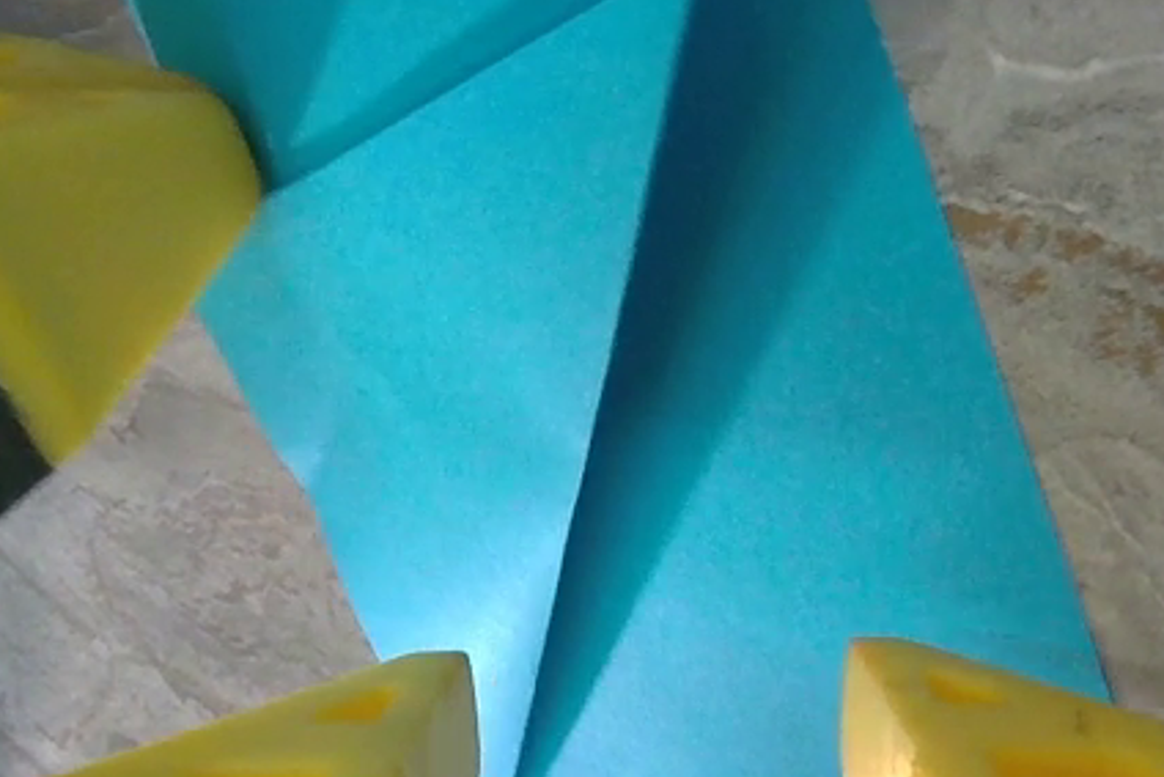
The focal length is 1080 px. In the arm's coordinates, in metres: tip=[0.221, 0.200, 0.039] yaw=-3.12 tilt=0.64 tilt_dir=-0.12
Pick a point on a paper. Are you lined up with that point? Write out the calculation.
Paper: at (811, 457)
Spot straight below the gripper: (801, 561)
Error right in the image ≈ 0.000 m
Error up in the image ≈ 0.013 m
Image right, in the arm's axes = (cos(yaw), sin(yaw)) = (cos(-3.12), sin(-3.12)) = (-1.000, -0.022)
Image up, in the arm's axes = (-sin(yaw), cos(yaw)) = (0.022, -1.000)
Move = error right × image right + error up × image up = 0.000 × (-1.000, -0.022) + 0.013 × (0.022, -1.000) = (0.000, -0.013) m
New position = tip + move = (0.221, 0.200) + (0.000, -0.013) = (0.221, 0.187) m
Length of the move = √(0.000² + (-0.013)²) = 0.013 m
Lined up (within 0.02 m)? 0.013 < 0.02, so yes
